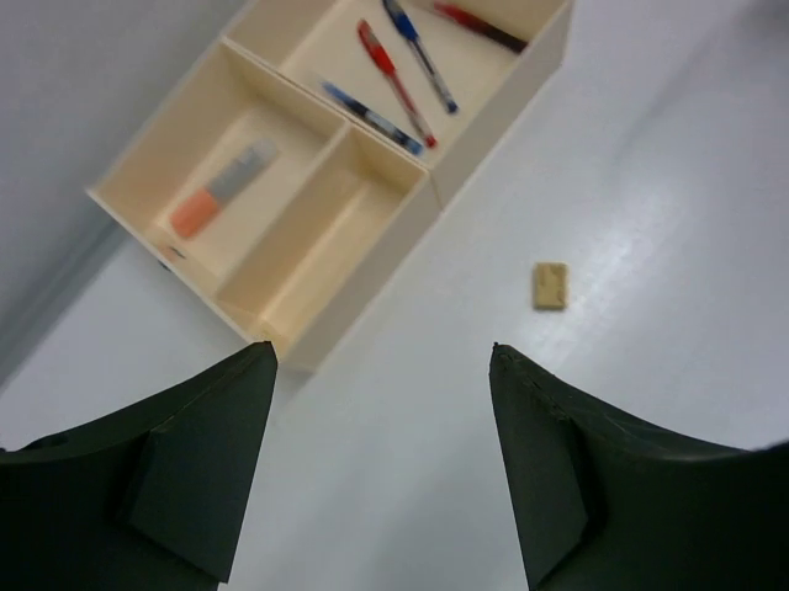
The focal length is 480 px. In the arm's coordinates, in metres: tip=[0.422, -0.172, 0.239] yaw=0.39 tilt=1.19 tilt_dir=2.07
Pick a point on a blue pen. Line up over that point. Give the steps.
Blue pen: pixel (403, 25)
Going straight down, the gripper lands at: (464, 410)
Error right in the picture ~ -0.035 m
Error up in the picture ~ 0.339 m
Picture right, in the arm's axes = (cos(yaw), sin(yaw)) = (cos(0.39), sin(0.39)) = (0.925, 0.380)
Picture up, in the arm's axes = (-sin(yaw), cos(yaw)) = (-0.380, 0.925)
Move = error right * picture right + error up * picture up = -0.035 * (0.925, 0.380) + 0.339 * (-0.380, 0.925) = (-0.161, 0.300) m
Goal = tip + move = (0.422, -0.172) + (-0.161, 0.300) = (0.261, 0.128) m
Distance to move = sqrt((-0.161)**2 + 0.300**2) = 0.340 m
Lined up to begin with (within 0.02 m)? 0.340 >= 0.02, so no
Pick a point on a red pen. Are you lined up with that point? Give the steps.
Red pen: pixel (371, 42)
Going straight down, the gripper lands at: (464, 410)
Error right in the picture ~ -0.066 m
Error up in the picture ~ 0.327 m
Picture right, in the arm's axes = (cos(yaw), sin(yaw)) = (cos(0.39), sin(0.39)) = (0.925, 0.380)
Picture up, in the arm's axes = (-sin(yaw), cos(yaw)) = (-0.380, 0.925)
Move = error right * picture right + error up * picture up = -0.066 * (0.925, 0.380) + 0.327 * (-0.380, 0.925) = (-0.185, 0.277) m
Goal = tip + move = (0.422, -0.172) + (-0.185, 0.277) = (0.237, 0.105) m
Distance to move = sqrt((-0.185)**2 + 0.277**2) = 0.333 m
Lined up (within 0.02 m)? 0.333 >= 0.02, so no
